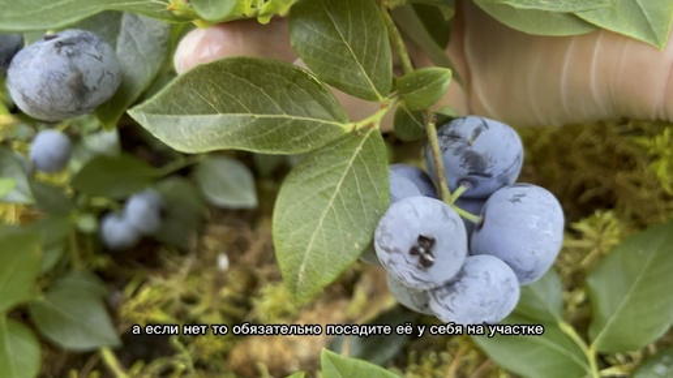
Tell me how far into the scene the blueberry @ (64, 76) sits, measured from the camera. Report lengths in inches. 6.9 inches
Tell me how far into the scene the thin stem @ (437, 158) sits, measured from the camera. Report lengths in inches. 6.8 inches
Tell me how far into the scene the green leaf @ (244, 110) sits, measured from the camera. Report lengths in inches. 6.6 inches
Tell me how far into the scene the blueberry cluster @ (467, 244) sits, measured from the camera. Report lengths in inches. 7.0 inches
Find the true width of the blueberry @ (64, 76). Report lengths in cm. 2.0 centimetres
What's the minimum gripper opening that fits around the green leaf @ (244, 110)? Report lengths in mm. 15 millimetres
